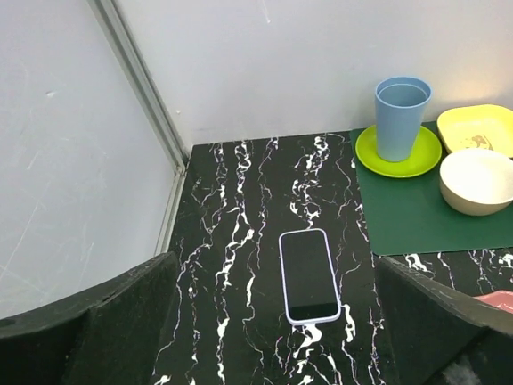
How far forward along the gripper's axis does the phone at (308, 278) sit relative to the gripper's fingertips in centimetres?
18.6 centimetres

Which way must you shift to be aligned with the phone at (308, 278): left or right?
right

